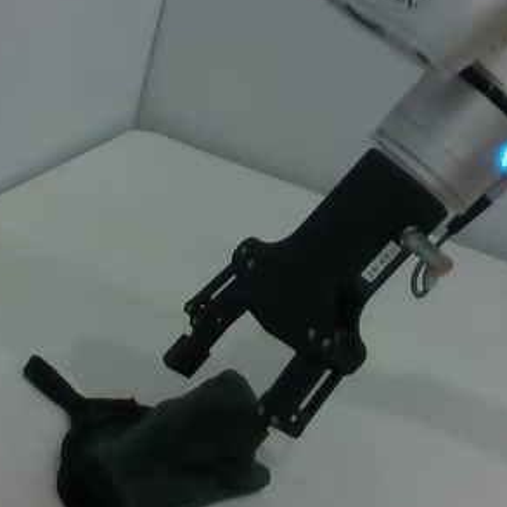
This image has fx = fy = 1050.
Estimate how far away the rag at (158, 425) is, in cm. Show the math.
Actual size ≈ 10.3 cm
Edge pixels: (59, 453), (257, 398)
Apparent size = √((257 − 59)² + (453 − 398)²) = 205 px
Distance from the camera = focal length × actual size / apparent size = 1050 × 10.3 / 205 = 52.8 cm
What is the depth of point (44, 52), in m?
0.753
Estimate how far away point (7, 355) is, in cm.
58.5
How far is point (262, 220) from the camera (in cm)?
84.4
